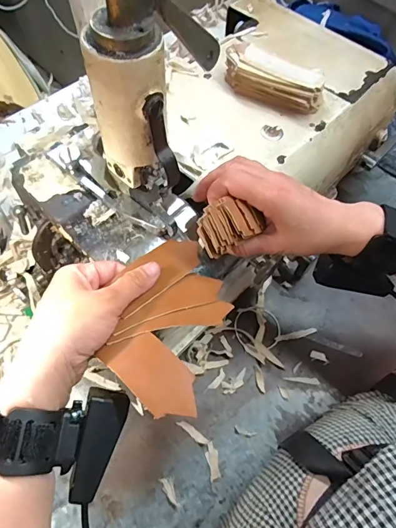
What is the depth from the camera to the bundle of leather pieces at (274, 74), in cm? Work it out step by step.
Edges: (225, 60), (321, 100)
Real size across the view ≈ 11.9 cm
Size in the image = √((321 − 225)² + (100 − 60)²) = 104 px
Focal length ≈ 390 px
Distance = focal length × real size ÷ size in the image = 390 × 11.9 ÷ 104 = 44.6 cm
